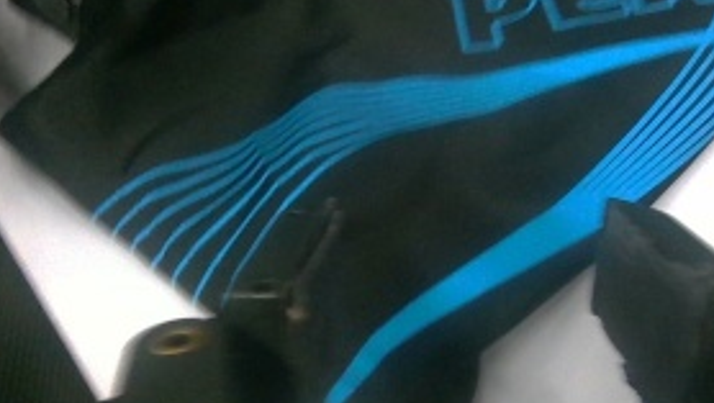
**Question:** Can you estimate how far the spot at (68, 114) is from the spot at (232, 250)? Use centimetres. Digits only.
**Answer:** 9.3

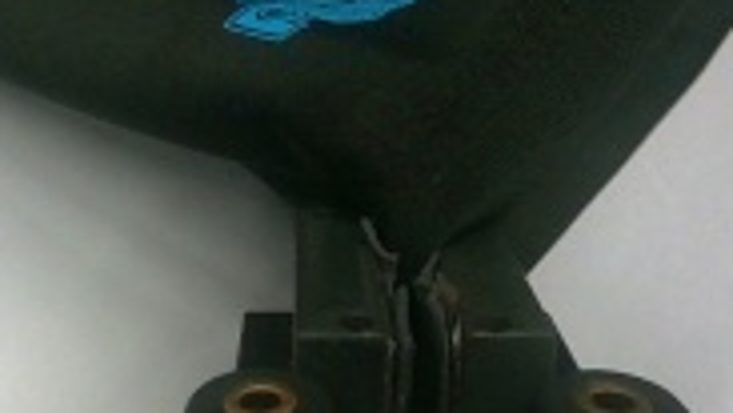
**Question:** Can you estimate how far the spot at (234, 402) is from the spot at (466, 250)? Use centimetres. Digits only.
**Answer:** 3.5

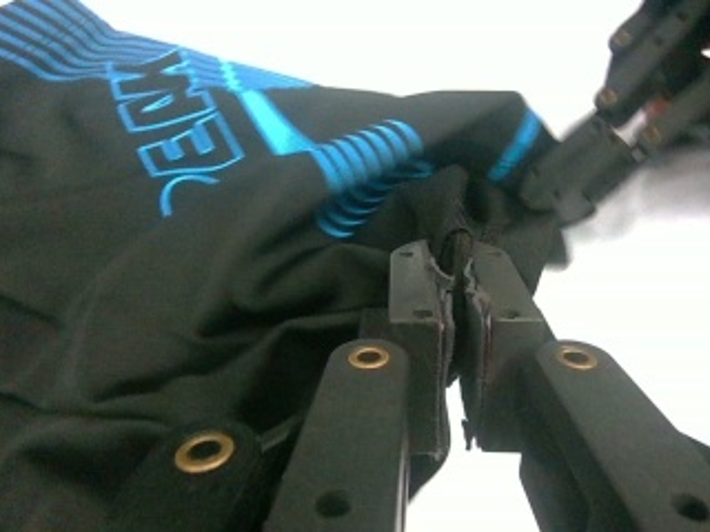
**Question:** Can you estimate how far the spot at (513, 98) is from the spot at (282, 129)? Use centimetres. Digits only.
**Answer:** 10.1

